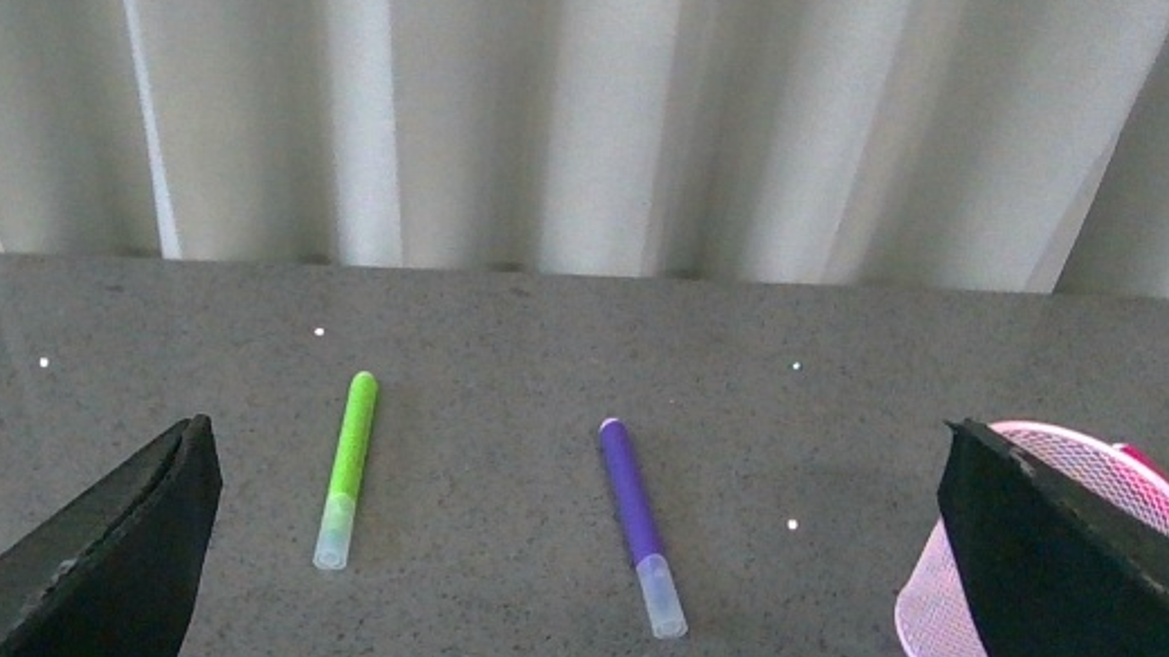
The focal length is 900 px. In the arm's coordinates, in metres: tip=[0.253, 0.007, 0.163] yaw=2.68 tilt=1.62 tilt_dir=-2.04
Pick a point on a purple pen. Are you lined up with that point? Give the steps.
Purple pen: at (648, 552)
Going straight down, the gripper lands: below the image
Gap right in the image ~ 0.077 m
Gap up in the image ~ 0.242 m
Image right, in the arm's axes = (cos(yaw), sin(yaw)) = (cos(2.68), sin(2.68)) = (-0.895, 0.445)
Image up, in the arm's axes = (-sin(yaw), cos(yaw)) = (-0.445, -0.895)
Move = gap right * image right + gap up * image up = 0.077 * (-0.895, 0.445) + 0.242 * (-0.445, -0.895) = (-0.177, -0.182) m
New position = tip + move = (0.253, 0.007) + (-0.177, -0.182) = (0.076, -0.175) m
Distance to move = sqrt((-0.177)**2 + (-0.182)**2) = 0.254 m
Lined up (within 0.02 m)? 0.254 >= 0.02, so no
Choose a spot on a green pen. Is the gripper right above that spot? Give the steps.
Green pen: at (333, 547)
Going straight down, the gripper lands: below the image
Gap right in the image ~ -0.075 m
Gap up in the image ~ 0.242 m
Image right, in the arm's axes = (cos(yaw), sin(yaw)) = (cos(2.68), sin(2.68)) = (-0.895, 0.445)
Image up, in the arm's axes = (-sin(yaw), cos(yaw)) = (-0.445, -0.895)
Move = gap right * image right + gap up * image up = -0.075 * (-0.895, 0.445) + 0.242 * (-0.445, -0.895) = (-0.041, -0.250) m
New position = tip + move = (0.253, 0.007) + (-0.041, -0.250) = (0.212, -0.243) m
Distance to move = sqrt((-0.041)**2 + (-0.250)**2) = 0.253 m
Lined up (within 0.02 m)? 0.253 >= 0.02, so no
